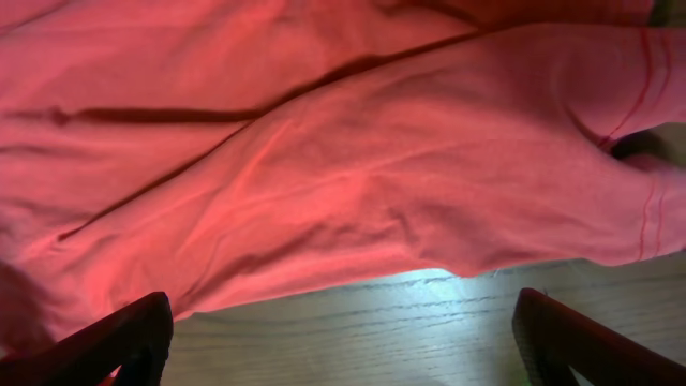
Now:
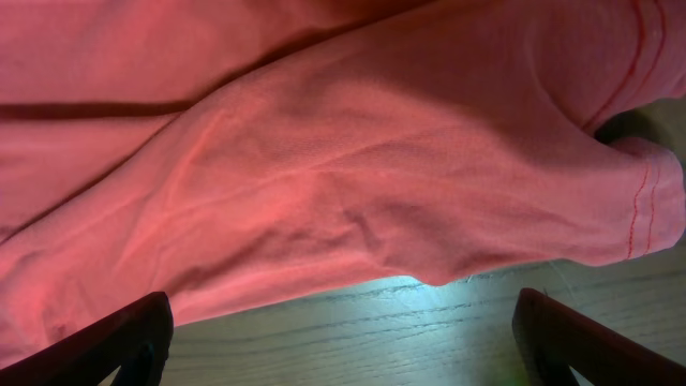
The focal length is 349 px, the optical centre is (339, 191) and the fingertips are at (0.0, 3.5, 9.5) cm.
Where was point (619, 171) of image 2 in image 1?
[630, 182]
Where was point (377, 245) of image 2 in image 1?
[415, 240]
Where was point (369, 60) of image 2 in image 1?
[421, 83]
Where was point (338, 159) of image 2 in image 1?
[387, 164]
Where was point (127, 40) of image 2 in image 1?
[209, 58]
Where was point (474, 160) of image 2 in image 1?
[505, 169]
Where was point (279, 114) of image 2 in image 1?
[339, 124]
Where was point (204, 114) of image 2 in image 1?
[273, 122]
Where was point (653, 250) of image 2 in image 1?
[662, 254]
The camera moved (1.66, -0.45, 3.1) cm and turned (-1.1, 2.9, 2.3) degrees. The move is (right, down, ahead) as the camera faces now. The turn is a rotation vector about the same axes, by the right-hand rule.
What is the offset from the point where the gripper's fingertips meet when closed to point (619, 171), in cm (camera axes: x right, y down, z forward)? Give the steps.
Match in image 1: (630, 182)
Lens distortion: small
Corrected for the turn = (630, 182) rotated by (1.1, -2.9, -2.3) degrees = (601, 165)
Parallax in x = 601 - 619 = -18 px
Pixels from centre = 601 - 339 = 262 px
Depth = (focal length * move right - pixels from centre * move ahead) / parallax = (349 * 1.66 - 262 * 3.1) / (-18) = (579.34 - 812.2) / (-18) = -232.86 / (-18) = 12.9 cm
Right of the camera: about 10.5 cm
Down from the camera: about -0.8 cm
Offset = (right, down, depth) - fingertips = (10.5, -0.8, 12.9) - (0.0, 3.5, 9.5) = (10.5, -4.3, 3.4) cm
If I closed now, would that point be between the fingertips? no
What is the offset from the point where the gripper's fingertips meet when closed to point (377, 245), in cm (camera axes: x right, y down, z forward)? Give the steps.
Match in image 1: (415, 240)
Lens distortion: small
Corrected for the turn = (415, 240) rotated by (1.1, -2.9, -2.3) degrees = (398, 230)
Parallax in x = 398 - 377 = 21 px
Pixels from centre = 398 - 339 = 59 px
Depth = (focal length * move right - pixels from centre * move ahead) / parallax = (349 * 1.66 - 59 * 3.1) / 21 = (579.34 - 182.9) / 21 = 396.44 / 21 = 18.9 cm
Right of the camera = (x - centre x) * depth / focal length = (377 - 339) * 18.9 / 349 = 2.1 cm
Down from the camera = (y - centre y) * depth / focal length = (245 - 191) * 18.9 / 349 = 2.9 cm
Offset = (right, down, depth) - fingertips = (2.1, 2.9, 18.9) - (0.0, 3.5, 9.5) = (2.1, -0.6, 9.4) cm
If I closed now, would that point be between the fingertips? no
